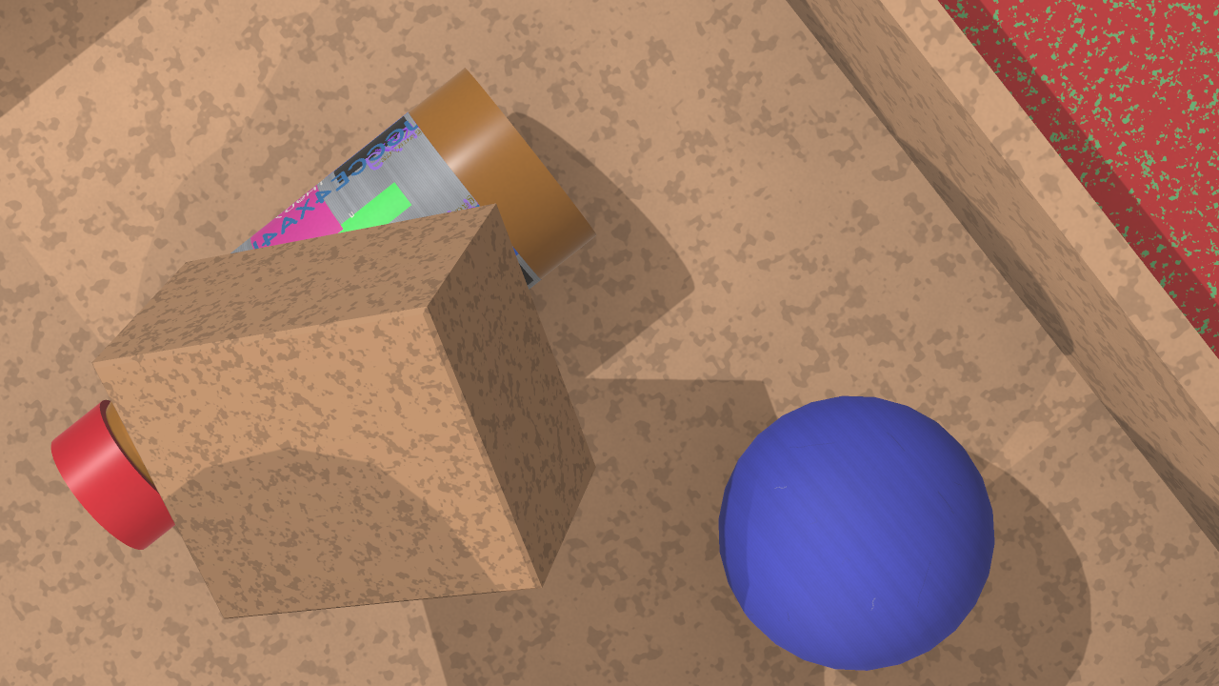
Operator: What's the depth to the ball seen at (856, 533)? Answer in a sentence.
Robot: I'd say 336 millimeters.
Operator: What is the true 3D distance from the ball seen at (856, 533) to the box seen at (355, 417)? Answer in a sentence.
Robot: The distance is about 102 millimeters.
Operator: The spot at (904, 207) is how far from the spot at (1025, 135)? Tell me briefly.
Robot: roughly 73 millimeters
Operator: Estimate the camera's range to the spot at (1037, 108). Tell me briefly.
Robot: 393 millimeters or so.
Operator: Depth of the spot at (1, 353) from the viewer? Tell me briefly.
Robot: Approximately 391 millimeters.
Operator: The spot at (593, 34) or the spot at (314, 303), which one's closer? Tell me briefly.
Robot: Should be the spot at (314, 303).
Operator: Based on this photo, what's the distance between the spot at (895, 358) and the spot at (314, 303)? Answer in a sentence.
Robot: That's roughly 148 millimeters.
